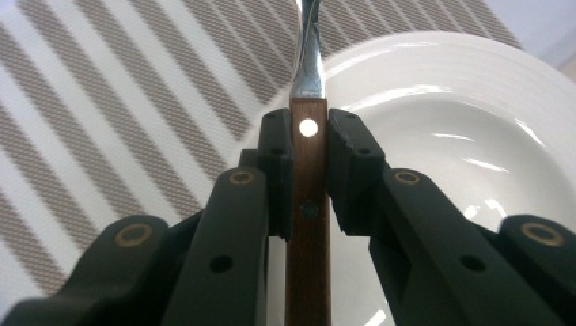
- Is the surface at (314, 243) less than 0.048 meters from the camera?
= No.
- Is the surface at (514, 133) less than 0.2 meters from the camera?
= Yes.
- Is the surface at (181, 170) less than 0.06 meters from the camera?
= No.
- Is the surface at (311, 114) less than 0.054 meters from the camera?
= No.
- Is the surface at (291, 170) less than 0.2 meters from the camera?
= Yes.
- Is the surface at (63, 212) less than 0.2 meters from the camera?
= Yes.
